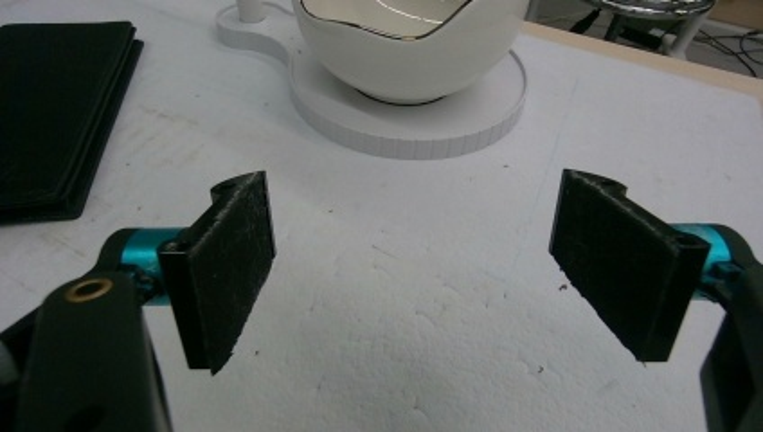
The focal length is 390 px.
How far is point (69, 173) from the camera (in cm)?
19.7
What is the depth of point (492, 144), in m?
0.243
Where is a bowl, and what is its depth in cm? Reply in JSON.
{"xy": [409, 49], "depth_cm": 18.8}
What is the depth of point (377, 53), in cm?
19.3
